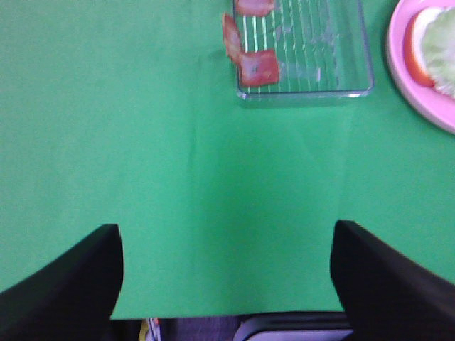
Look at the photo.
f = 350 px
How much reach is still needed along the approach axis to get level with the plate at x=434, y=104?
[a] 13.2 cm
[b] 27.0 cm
[b]
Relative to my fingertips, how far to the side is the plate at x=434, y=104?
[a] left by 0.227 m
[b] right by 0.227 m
[b]
